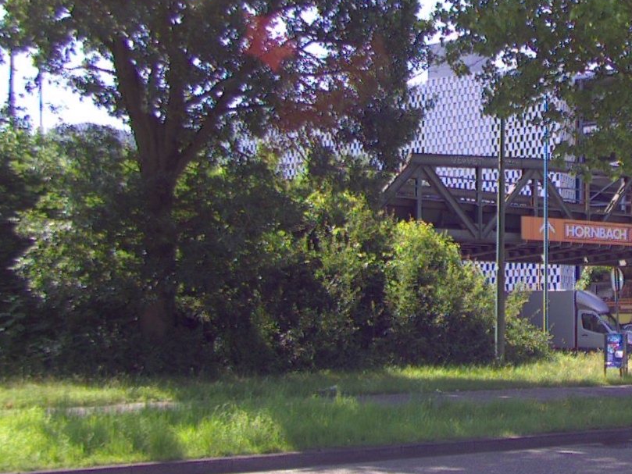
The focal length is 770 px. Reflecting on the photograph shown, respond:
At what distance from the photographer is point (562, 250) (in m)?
41.7

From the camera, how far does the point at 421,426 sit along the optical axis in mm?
10195

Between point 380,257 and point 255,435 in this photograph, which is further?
point 380,257

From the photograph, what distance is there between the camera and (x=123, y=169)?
2154cm

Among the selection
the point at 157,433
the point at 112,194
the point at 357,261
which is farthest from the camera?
the point at 357,261

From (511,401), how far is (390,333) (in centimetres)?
964

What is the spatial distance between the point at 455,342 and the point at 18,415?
1413cm

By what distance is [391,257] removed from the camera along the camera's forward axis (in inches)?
945

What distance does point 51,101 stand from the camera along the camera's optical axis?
21.2 meters

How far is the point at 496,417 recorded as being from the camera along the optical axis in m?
10.5

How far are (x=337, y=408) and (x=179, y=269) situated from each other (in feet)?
29.3

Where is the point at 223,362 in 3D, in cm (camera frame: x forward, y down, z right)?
(2092, 316, -230)

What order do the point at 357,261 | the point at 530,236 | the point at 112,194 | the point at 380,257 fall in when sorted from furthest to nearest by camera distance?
the point at 530,236 → the point at 380,257 → the point at 357,261 → the point at 112,194

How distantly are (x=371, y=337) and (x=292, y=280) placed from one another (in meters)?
3.18

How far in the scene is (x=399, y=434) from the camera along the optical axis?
31.4ft

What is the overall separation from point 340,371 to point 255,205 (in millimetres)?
4637

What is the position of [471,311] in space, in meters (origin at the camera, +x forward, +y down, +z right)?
(23.65, 2.23, 4.82)

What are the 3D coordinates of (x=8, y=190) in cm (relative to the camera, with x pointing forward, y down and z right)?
(2314, -112, -792)

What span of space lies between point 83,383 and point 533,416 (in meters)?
10.4

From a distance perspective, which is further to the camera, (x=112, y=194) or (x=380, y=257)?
(x=380, y=257)

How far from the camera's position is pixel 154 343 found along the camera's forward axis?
803 inches

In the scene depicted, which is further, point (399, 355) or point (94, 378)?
point (399, 355)

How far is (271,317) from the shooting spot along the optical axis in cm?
2184
